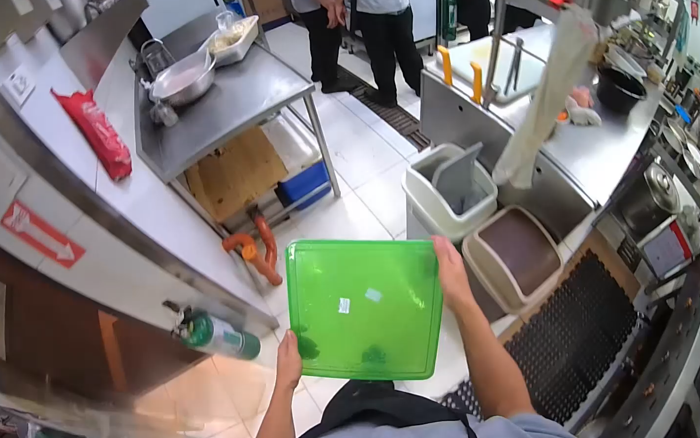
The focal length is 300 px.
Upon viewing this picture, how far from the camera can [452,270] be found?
495 mm

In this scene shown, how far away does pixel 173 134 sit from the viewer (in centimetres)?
114.1

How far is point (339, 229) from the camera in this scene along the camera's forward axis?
1735mm

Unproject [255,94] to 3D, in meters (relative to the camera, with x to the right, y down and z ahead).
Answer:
(-0.396, -0.529, 1.155)

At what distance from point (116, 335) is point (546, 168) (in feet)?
8.187

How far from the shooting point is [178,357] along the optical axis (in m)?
1.420

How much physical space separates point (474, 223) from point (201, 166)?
1.575m

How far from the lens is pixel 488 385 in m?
0.393

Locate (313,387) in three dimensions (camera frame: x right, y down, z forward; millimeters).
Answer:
(-163, 771, 1222)

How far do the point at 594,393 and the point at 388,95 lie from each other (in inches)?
93.45

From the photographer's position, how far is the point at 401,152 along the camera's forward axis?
186.7 cm

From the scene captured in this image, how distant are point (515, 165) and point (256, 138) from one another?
1285mm

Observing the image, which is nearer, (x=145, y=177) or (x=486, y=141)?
(x=145, y=177)

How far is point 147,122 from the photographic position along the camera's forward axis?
1167 mm

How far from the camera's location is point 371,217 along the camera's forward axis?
174.2cm

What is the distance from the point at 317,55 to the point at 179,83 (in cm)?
127.5

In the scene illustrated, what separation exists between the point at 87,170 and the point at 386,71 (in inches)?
76.82

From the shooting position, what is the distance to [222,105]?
1.161 m

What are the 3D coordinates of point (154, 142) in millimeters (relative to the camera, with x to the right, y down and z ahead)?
(-876, -354, 1124)
